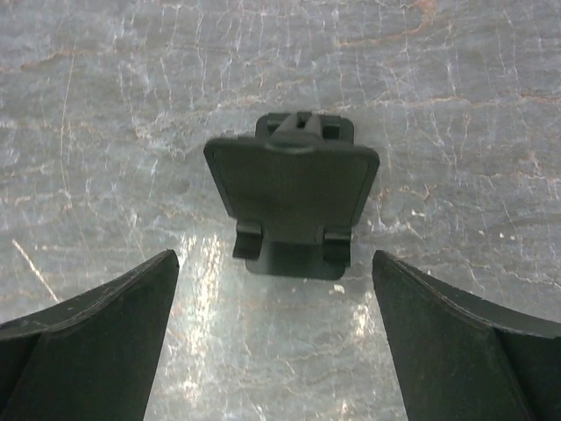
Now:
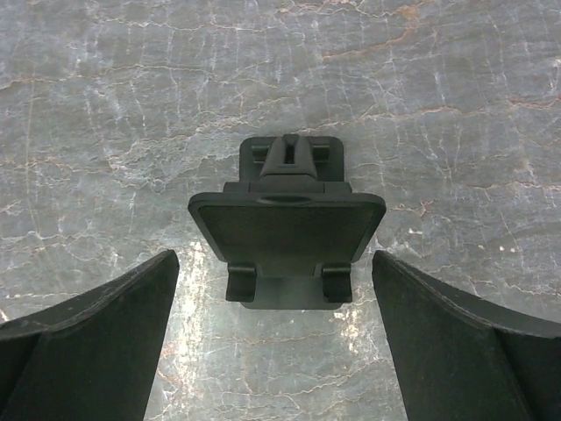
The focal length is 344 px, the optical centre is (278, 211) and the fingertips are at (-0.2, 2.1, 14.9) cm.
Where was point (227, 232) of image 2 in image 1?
[237, 182]
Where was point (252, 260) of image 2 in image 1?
[258, 218]
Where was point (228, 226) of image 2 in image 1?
[237, 175]
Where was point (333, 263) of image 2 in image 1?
[334, 226]
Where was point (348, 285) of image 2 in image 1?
[347, 252]
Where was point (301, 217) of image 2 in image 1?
[303, 167]
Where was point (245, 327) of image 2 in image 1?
[249, 292]
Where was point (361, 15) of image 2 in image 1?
[380, 6]
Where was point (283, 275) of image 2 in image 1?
[287, 240]
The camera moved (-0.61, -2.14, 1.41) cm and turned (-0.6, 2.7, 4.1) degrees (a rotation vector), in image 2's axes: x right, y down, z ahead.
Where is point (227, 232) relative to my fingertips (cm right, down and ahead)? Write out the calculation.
Match in image 1: (237, 182)
Lens distortion: small
Corrected for the turn = (237, 182) rotated by (0.6, -2.7, -4.1) degrees = (218, 182)
Disparity in y = 182 - 232 = -50 px
Pixels from centre = 182 - 211 = -29 px
Depth = (focal length × move down - pixels from centre × move ahead) / disparity = (344 × (-2.14) - (-29) × 1.41) / (-50) = (-736.16 - (-40.89)) / (-50) = -695.27 / (-50) = 13.9 cm
Right of the camera = (x - centre x) × depth / focal length = (227 - 278) × 13.9 / 344 = -2.1 cm
Down from the camera = (y - centre y) × depth / focal length = (232 - 211) × 13.9 / 344 = 0.8 cm
From the fingertips = (right, down, depth) - fingertips = (-2.1, 0.8, 13.9) - (-0.2, 2.1, 14.9) = (-1.9, -1.3, -1.0) cm
Between the fingers? maybe
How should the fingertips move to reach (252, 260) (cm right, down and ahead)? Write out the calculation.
Match in image 1: (258, 218)
Lens distortion: small
Corrected for the turn = (258, 218) rotated by (0.6, -2.7, -4.1) degrees = (242, 216)
Disparity in y = 216 - 260 = -44 px
Pixels from centre = 216 - 211 = 5 px
Depth = (focal length × move down - pixels from centre × move ahead) / disparity = (344 × (-2.14) - 5 × 1.41) / (-44) = (-736.16 - 7.05) / (-44) = -743.21 / (-44) = 16.9 cm
Right of the camera = (x - centre x) × depth / focal length = (252 - 278) × 16.9 / 344 = -1.3 cm
Down from the camera = (y - centre y) × depth / focal length = (260 - 211) × 16.9 / 344 = 2.4 cm
From the fingertips = (right, down, depth) - fingertips = (-1.3, 2.4, 16.9) - (-0.2, 2.1, 14.9) = (-1.1, 0.3, 2.0) cm
Between the fingers? maybe
